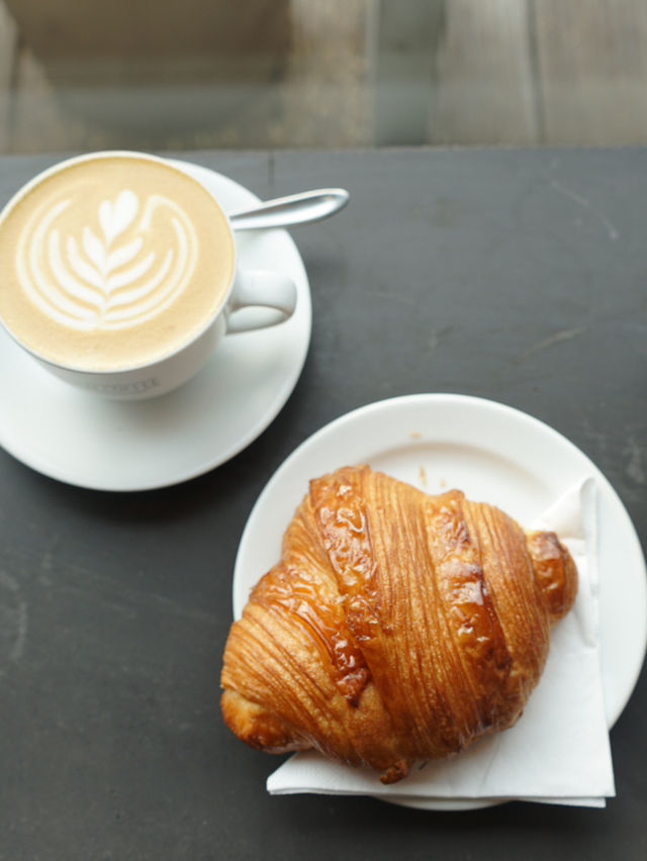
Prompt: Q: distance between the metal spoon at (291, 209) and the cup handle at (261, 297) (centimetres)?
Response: roughly 6 cm

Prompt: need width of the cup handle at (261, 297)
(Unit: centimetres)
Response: Just about 3 cm.

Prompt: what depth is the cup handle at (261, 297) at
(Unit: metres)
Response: Close to 0.54 m.

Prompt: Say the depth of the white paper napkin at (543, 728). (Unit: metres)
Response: Roughly 0.52 m.

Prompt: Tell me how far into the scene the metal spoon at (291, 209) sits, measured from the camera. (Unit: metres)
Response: Around 0.58 m.

